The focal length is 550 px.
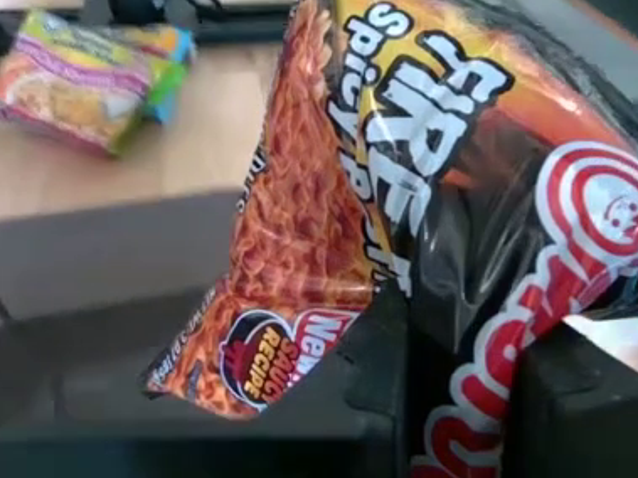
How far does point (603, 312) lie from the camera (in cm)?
7.7

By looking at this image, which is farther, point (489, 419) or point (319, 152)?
point (319, 152)

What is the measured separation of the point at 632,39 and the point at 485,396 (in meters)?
2.88

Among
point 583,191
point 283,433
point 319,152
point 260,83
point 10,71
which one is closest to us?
point 283,433

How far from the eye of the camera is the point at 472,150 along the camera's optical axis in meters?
0.08

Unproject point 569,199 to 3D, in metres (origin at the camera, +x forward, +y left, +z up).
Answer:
(0.071, -0.034, 0.005)

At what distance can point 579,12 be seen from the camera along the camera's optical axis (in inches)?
100.19

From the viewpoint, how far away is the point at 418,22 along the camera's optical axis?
0.09m

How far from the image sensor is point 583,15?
2.53m

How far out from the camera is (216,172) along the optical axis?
47.9 cm

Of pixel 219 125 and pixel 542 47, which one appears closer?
pixel 542 47

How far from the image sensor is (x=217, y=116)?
1.748 ft

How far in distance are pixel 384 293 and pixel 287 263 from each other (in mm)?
36

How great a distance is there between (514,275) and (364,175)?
0.03m

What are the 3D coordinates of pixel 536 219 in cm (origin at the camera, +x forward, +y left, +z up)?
(7.2, -3.0, 0.3)

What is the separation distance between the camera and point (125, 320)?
0.38 meters

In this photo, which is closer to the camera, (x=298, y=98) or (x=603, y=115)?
(x=603, y=115)

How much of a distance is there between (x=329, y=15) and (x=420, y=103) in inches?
1.19

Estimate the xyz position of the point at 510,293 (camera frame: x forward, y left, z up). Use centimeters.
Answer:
(7.3, -2.6, -0.7)

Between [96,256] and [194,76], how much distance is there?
0.945 feet

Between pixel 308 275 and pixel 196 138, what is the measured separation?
0.41 meters

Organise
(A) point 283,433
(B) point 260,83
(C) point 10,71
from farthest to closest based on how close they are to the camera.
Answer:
(B) point 260,83 → (C) point 10,71 → (A) point 283,433

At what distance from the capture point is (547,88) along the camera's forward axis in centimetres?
7.8
